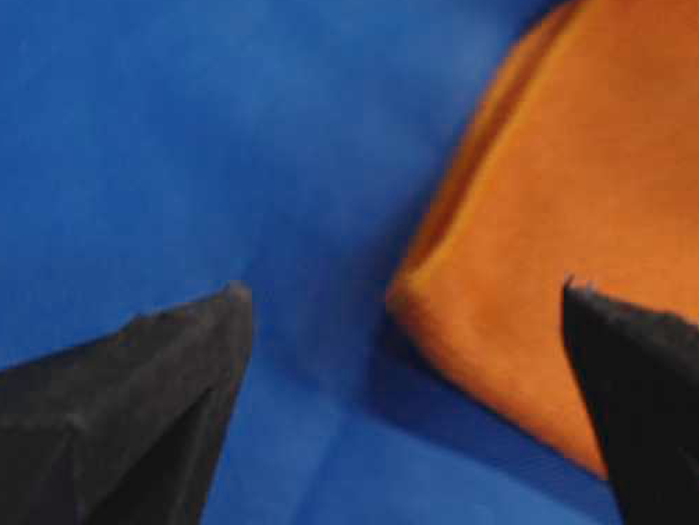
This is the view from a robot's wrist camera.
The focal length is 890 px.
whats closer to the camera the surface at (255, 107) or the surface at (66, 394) surface at (66, 394)
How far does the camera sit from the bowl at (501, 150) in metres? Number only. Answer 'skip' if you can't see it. skip
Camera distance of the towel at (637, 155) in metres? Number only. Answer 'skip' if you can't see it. 0.248
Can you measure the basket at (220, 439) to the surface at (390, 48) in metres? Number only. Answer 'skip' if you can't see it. skip
